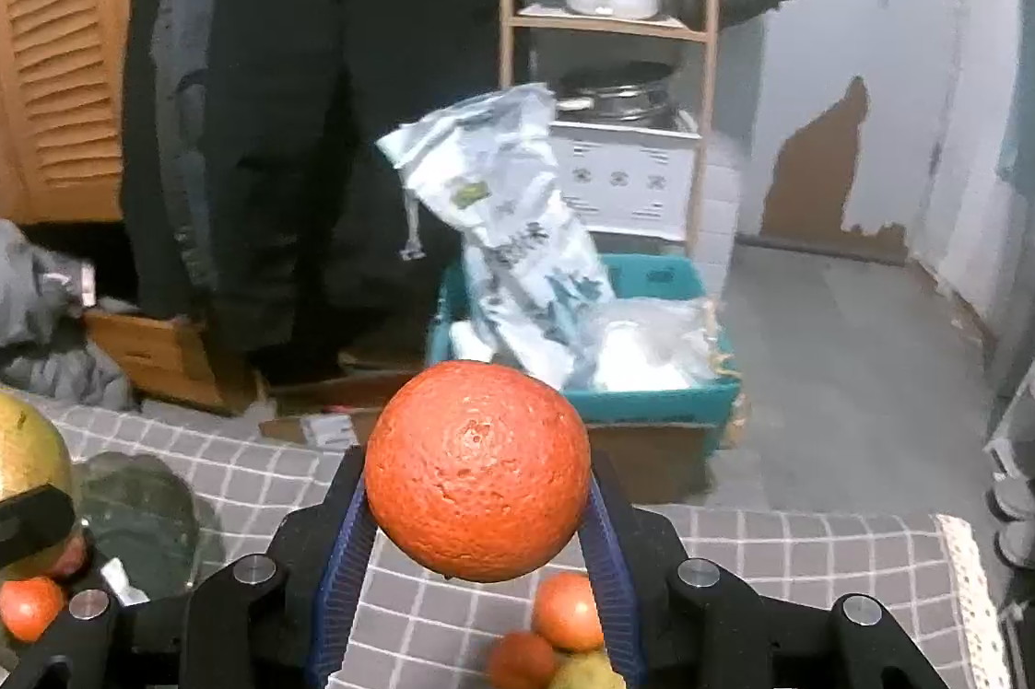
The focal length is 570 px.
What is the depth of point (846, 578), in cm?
35.6
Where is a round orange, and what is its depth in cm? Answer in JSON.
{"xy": [477, 472], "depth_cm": 9.0}
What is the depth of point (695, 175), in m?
0.747
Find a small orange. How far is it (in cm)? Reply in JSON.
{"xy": [523, 659], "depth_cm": 31.7}
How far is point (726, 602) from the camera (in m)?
0.065
